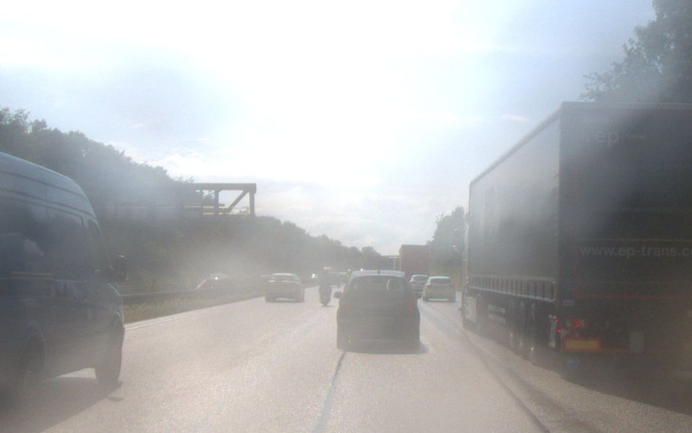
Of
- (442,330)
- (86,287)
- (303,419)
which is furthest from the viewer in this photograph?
(442,330)

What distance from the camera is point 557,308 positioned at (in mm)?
15256

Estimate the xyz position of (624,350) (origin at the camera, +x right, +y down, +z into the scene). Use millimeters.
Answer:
(4056, 1857, 14915)

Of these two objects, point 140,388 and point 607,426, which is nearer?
point 607,426

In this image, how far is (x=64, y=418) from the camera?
1080 centimetres

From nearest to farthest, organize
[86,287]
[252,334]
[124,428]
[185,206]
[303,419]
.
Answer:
1. [124,428]
2. [303,419]
3. [86,287]
4. [252,334]
5. [185,206]

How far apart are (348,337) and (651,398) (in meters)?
9.01

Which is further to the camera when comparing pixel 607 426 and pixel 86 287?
pixel 86 287

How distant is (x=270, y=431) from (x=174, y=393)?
3486mm

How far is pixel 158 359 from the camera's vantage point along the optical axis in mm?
18122

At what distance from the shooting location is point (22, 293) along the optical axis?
10509 mm

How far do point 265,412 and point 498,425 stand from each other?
2721 millimetres

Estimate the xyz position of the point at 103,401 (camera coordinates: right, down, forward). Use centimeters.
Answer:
(-285, 207, 1228)

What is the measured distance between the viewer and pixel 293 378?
15.1 meters

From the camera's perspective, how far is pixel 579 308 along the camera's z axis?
49.1ft

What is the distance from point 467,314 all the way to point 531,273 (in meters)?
11.5

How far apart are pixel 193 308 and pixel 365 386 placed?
1121 inches

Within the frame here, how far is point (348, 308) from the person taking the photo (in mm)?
20949

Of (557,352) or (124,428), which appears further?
(557,352)

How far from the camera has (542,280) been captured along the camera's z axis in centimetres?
1688

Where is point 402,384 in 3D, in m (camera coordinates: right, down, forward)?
(0.78, 2.22, 14.30)

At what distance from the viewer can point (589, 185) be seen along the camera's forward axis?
1477 cm

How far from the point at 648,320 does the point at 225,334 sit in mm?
12873
